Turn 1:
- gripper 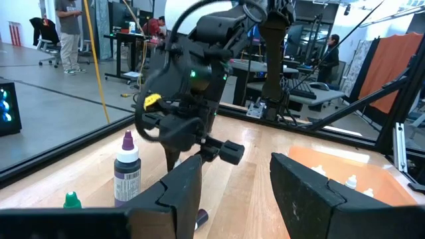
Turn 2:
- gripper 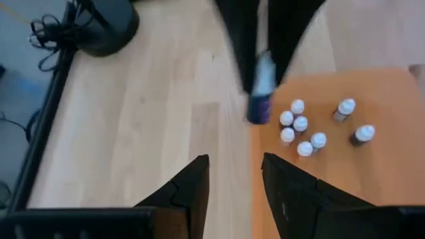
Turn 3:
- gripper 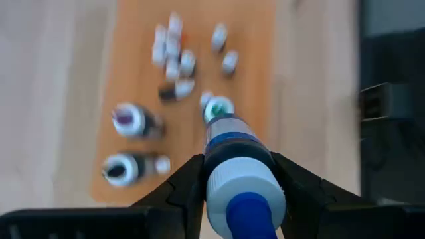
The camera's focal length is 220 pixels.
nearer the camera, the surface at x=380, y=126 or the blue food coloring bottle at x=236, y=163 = the blue food coloring bottle at x=236, y=163
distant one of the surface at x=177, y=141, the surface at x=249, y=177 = the surface at x=177, y=141
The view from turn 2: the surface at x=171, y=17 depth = 0.462 metres
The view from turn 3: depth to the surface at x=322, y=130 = 0.311 metres
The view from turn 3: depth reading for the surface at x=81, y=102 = 0.313 metres
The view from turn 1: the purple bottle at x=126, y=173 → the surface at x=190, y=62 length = 0.164 metres
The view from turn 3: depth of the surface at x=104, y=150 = 0.303 metres
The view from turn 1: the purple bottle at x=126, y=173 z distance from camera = 0.278 metres
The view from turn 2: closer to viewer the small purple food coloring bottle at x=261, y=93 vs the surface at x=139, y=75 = the small purple food coloring bottle at x=261, y=93
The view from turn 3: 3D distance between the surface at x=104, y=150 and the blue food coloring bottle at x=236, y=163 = 0.279 metres
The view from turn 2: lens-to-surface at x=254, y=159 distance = 0.315 metres
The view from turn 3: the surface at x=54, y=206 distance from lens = 0.292 metres
